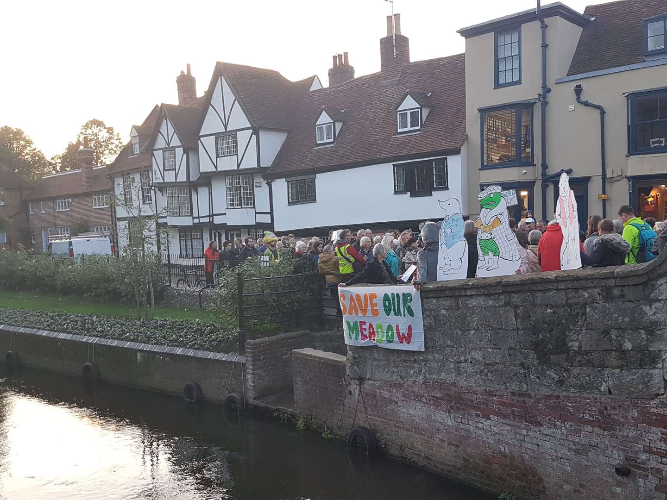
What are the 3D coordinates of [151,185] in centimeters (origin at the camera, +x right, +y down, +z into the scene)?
(-1037, -368, 3554)

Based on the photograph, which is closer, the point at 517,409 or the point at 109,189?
the point at 517,409

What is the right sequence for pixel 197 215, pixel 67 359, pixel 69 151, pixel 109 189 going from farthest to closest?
pixel 69 151, pixel 109 189, pixel 197 215, pixel 67 359

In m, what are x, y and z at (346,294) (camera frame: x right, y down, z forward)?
(0.20, 0.69, 9.70)

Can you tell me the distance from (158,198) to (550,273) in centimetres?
3289

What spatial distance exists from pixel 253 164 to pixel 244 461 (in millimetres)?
22209

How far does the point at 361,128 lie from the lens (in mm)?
27218

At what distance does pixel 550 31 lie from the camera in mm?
19808

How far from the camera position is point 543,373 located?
7.14 m

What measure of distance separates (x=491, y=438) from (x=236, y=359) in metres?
5.65

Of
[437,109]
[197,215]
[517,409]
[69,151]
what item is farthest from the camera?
[69,151]

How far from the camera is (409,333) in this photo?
865 cm

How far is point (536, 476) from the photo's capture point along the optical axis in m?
7.27

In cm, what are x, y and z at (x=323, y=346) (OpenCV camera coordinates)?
(-19, 186, 1207)

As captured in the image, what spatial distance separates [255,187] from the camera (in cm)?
3116

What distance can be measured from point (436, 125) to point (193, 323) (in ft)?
43.3

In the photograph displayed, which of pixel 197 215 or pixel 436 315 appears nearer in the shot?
pixel 436 315

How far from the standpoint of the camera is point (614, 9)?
20556mm

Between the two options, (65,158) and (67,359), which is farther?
(65,158)

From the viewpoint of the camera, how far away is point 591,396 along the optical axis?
673 cm

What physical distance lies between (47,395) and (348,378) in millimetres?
8494

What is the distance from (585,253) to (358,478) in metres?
4.49

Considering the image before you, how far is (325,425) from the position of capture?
10289 mm
